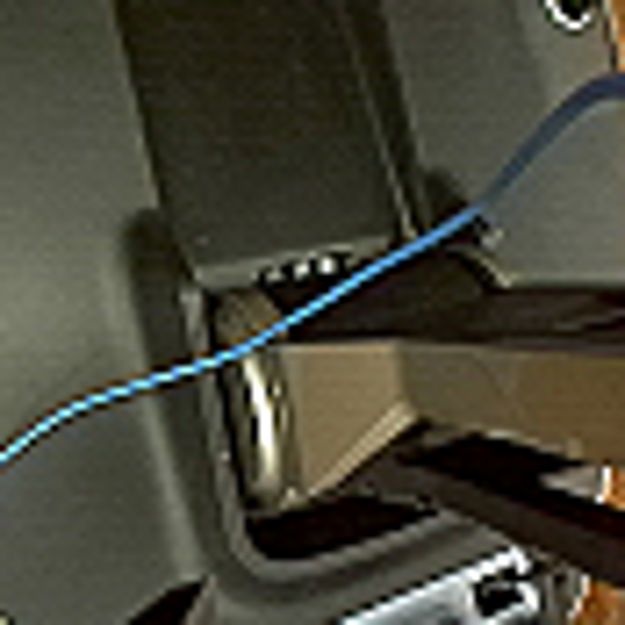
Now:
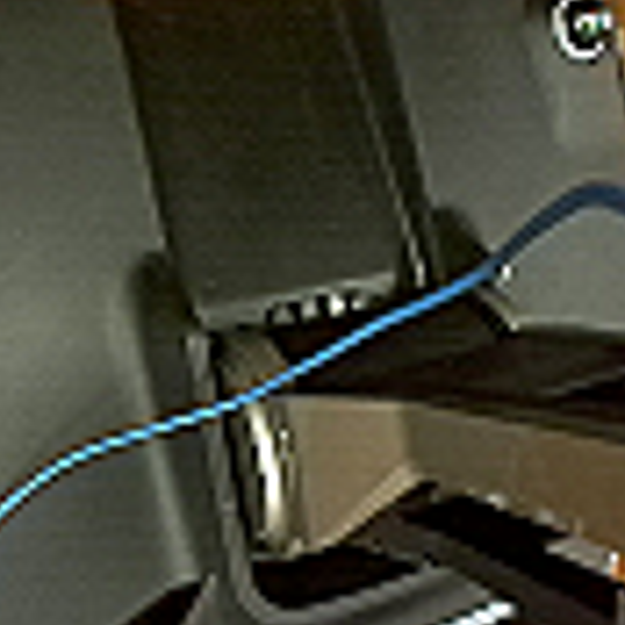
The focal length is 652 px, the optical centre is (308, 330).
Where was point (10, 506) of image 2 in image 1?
[9, 455]
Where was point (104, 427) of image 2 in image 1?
[103, 378]
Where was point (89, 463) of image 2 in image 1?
[90, 412]
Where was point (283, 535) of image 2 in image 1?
[277, 485]
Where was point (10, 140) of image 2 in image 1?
[2, 95]
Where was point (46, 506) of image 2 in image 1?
[45, 458]
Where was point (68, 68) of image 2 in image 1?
[59, 24]
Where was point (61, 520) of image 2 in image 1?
[56, 474]
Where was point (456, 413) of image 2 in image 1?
[450, 344]
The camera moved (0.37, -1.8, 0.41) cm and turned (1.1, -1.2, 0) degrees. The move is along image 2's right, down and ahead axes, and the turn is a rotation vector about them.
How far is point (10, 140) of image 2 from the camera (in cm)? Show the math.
Match in image 1: (2, 95)
Lens distortion: small
Without the rotation = (2, 95) rotated by (-1.1, 1.2, 0) degrees = (20, 111)
Parallax in y = 111 - 140 = -29 px
Pixels from centre = 111 - 330 = -219 px
Depth = (focal length · move down - pixels from centre · move ahead) / parallax = (652 · (-1.8) - (-219) · 0.41) / (-29) = (-1173.6 - (-89.79)) / (-29) = -1083.81 / (-29) = 37.4 cm
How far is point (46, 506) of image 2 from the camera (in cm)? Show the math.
Match in image 1: (45, 458)
Lens distortion: small
Without the rotation = (45, 458) rotated by (-1.1, 1.2, 0) degrees = (60, 470)
Parallax in y = 470 - 506 = -36 px
Pixels from centre = 470 - 330 = 140 px
Depth = (focal length · move down - pixels from centre · move ahead) / parallax = (652 · (-1.8) - 140 · 0.41) / (-36) = (-1173.6 - 57.4) / (-36) = -1231 / (-36) = 34.2 cm
